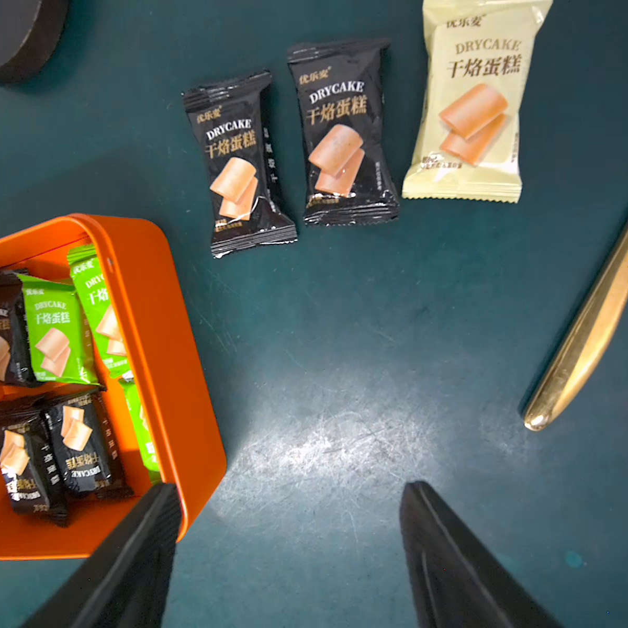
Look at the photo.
Turned a quarter turn clockwise, would the green packet at (56,321) sit above the yellow packet at (478,33) in the picture?
Yes

To crop the black cookie packet at (352,194) out of the photo while keeping the yellow packet at (478,33), which edge should you trim from: bottom or top?
Bottom

Compared with panning left, does panning the camera right carry more or less chance of the green packet at (56,321) blocking the middle of the view?
Less

If the frame were rotated by two half-turns, where would the black cookie packet at (352,194) sit relative to the yellow packet at (478,33), left or right?
Left

Suppose both were swapped for identical balls at the same spots. Which ball would appear tinier, the yellow packet at (478,33) or the green packet at (56,321)?
The green packet

If the gripper always grabs whichever remaining object is closest to the camera, would it grab the yellow packet at (478,33) later than the green packet at (56,321)?
No

